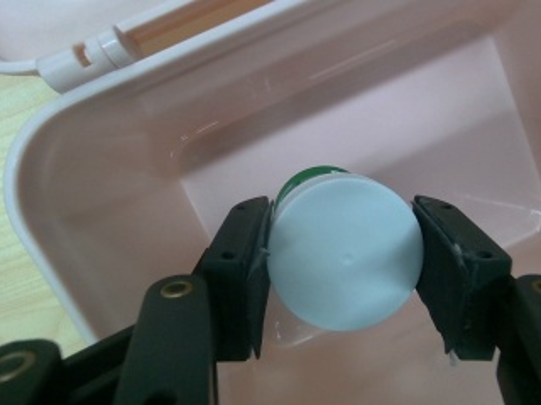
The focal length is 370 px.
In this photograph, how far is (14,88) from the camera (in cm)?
21.6

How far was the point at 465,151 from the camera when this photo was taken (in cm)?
21.6

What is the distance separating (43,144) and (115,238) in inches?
1.74

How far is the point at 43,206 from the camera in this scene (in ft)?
0.338

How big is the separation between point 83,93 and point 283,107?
0.136m

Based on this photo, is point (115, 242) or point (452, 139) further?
point (452, 139)

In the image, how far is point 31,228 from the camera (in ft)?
0.322

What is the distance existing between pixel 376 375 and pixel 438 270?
161 mm

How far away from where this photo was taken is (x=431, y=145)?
216 millimetres

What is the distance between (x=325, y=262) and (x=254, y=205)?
2.6 centimetres

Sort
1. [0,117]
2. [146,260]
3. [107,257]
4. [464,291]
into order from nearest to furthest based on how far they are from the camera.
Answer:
[464,291]
[107,257]
[146,260]
[0,117]

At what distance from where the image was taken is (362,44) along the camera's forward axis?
206mm

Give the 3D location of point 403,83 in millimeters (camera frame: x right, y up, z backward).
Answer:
(79, 71, -211)

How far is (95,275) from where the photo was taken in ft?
0.373

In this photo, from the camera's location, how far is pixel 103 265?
11.9 centimetres

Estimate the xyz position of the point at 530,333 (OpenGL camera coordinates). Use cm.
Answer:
(4.3, -2.2, -5.7)

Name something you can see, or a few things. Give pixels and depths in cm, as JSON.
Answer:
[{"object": "open pink box", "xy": [83, 161], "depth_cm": 12.0}]

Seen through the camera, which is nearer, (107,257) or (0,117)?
(107,257)
